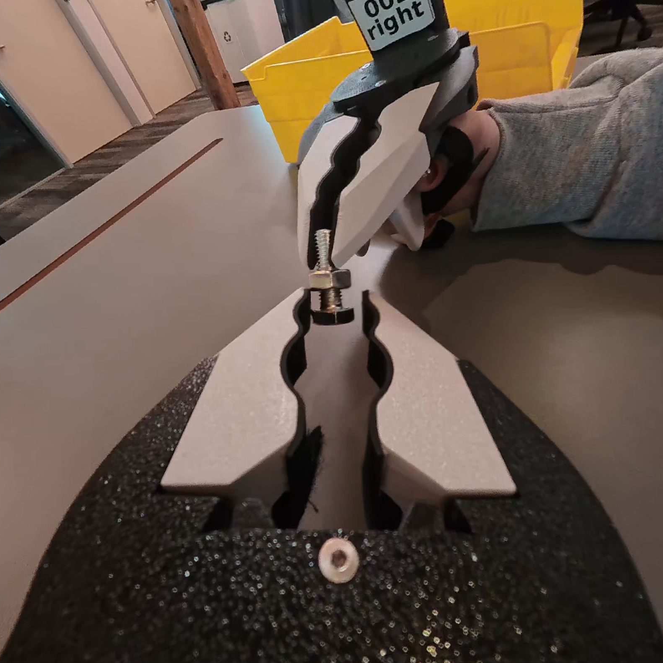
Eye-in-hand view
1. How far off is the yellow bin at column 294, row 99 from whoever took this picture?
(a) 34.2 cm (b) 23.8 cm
(a)
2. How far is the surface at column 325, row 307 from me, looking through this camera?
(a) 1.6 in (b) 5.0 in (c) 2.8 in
(b)
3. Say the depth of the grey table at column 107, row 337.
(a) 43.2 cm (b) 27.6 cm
(b)
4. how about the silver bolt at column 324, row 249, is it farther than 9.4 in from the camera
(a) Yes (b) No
(b)
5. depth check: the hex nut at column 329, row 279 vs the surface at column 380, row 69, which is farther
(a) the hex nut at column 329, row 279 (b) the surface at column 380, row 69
(b)
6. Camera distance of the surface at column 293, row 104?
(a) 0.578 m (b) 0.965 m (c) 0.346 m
(c)
